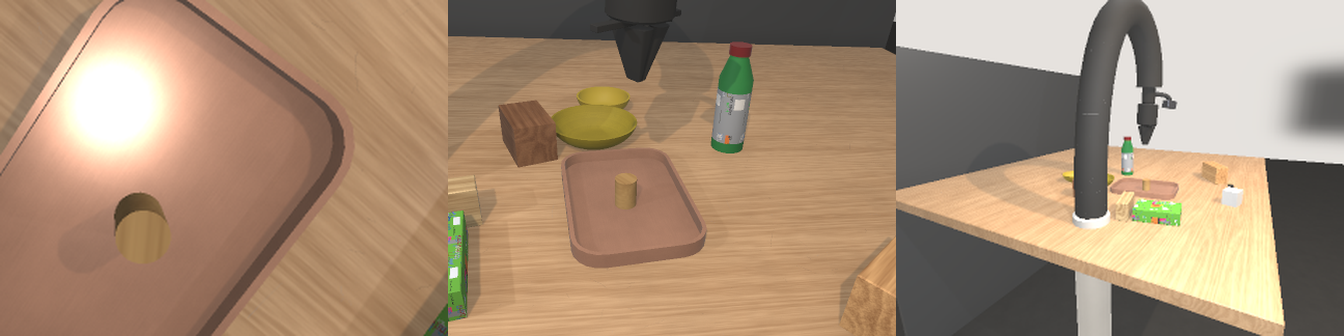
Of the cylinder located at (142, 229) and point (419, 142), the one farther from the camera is point (419, 142).
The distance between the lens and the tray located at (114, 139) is 25.2 centimetres.
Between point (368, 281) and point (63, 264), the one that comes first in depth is point (63, 264).
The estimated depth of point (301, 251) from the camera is 28.7 centimetres.
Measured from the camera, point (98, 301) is 26.6 centimetres away.
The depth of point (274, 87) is 26.5 centimetres.
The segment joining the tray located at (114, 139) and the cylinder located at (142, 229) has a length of 5.0 centimetres.
